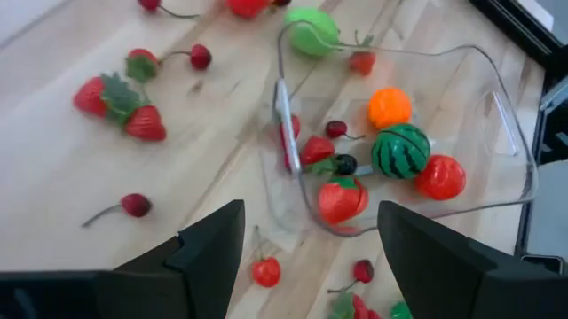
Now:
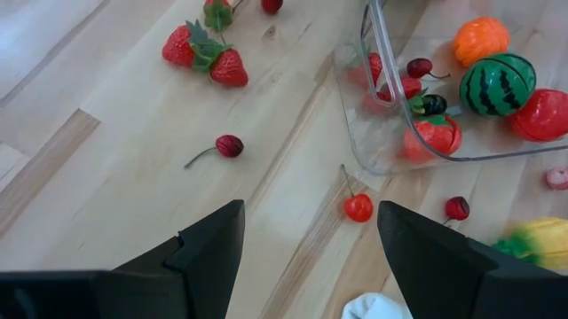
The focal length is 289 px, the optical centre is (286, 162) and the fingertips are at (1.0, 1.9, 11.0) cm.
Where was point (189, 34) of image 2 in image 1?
[103, 87]
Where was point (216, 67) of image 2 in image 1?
[130, 122]
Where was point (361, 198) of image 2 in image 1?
[270, 263]
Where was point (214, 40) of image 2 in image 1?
[135, 91]
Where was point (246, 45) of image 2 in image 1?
[170, 98]
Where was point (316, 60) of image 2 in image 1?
[241, 119]
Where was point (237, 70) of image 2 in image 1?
[153, 126]
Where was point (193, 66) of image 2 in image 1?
[108, 117]
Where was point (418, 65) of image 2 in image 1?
[334, 127]
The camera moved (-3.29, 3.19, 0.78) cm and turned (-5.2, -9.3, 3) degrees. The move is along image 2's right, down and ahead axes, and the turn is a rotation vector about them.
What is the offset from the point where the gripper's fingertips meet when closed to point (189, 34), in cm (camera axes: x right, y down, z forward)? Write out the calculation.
In image 1: (103, 87)
Lens distortion: small
Without the rotation = (103, 87) rotated by (5.2, 9.3, -3) degrees = (155, 74)
Disparity in y = 74 - 34 = 40 px
Pixels from centre = 74 - 162 = -88 px
Depth = (focal length × move down - pixels from centre × move ahead) / disparity = (289 × 3.19 - (-88) × 0.78) / 40 = (921.91 - (-68.64)) / 40 = 990.55 / 40 = 24.8 cm
Right of the camera ≈ -8.4 cm
Down from the camera ≈ -11.2 cm
From the fingertips = (right, down, depth) - fingertips = (-8.4, -11.2, 24.8) - (1.0, 1.9, 11.0) = (-9.4, -13.1, 13.8) cm
Between the fingers? no
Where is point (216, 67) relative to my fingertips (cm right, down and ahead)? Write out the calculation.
In image 1: (130, 122)
Lens distortion: small
Without the rotation = (130, 122) rotated by (5.2, 9.3, -3) degrees = (182, 105)
Disparity in y = 105 - 67 = 38 px
Pixels from centre = 105 - 162 = -57 px
Depth = (focal length × move down - pixels from centre × move ahead) / disparity = (289 × 3.19 - (-57) × 0.78) / 38 = (921.91 - (-44.46)) / 38 = 966.37 / 38 = 25.4 cm
Right of the camera = (x - centre x) × depth / focal length = (216 - 286) × 25.4 / 289 = -6.2 cm
Down from the camera = (y - centre y) × depth / focal length = (67 - 162) × 25.4 / 289 = -8.3 cm
From the fingertips = (right, down, depth) - fingertips = (-6.2, -8.3, 25.4) - (1.0, 1.9, 11.0) = (-7.2, -10.2, 14.4) cm
Between the fingers? no
